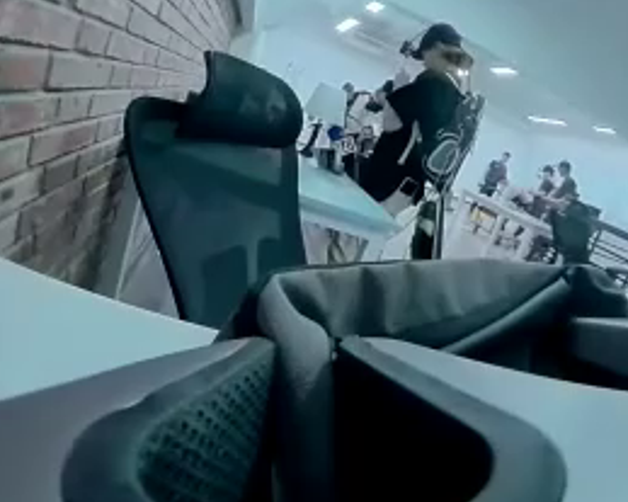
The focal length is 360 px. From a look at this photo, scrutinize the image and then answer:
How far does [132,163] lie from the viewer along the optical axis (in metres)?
0.512

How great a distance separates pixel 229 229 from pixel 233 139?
188 mm

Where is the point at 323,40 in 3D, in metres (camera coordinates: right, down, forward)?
(0.113, -2.206, 3.425)

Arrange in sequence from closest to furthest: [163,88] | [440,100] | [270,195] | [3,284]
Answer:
[3,284] < [270,195] < [163,88] < [440,100]

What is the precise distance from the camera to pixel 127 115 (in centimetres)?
49.8

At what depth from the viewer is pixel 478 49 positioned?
284.0cm

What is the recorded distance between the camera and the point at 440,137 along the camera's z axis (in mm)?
1303

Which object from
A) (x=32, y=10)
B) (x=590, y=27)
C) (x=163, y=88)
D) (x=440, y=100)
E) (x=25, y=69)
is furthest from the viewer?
(x=590, y=27)

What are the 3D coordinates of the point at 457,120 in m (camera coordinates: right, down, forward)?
(0.558, -0.487, 1.297)

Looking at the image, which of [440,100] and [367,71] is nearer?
[440,100]

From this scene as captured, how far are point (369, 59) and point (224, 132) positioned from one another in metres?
3.505

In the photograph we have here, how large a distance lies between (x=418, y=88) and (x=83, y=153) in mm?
1171

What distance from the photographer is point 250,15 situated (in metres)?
1.979

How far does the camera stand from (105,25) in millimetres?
483

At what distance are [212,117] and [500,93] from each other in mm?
4491

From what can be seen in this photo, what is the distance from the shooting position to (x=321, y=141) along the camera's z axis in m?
1.693

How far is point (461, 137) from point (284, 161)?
0.800 metres

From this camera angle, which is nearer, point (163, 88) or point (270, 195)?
point (270, 195)

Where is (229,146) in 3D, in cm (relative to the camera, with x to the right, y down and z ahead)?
(-17.5, -20.9, 71.5)

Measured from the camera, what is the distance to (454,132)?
129.9 centimetres

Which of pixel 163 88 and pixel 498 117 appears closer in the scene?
pixel 163 88

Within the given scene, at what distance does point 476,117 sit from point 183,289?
4.241 feet

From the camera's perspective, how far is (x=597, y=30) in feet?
8.664
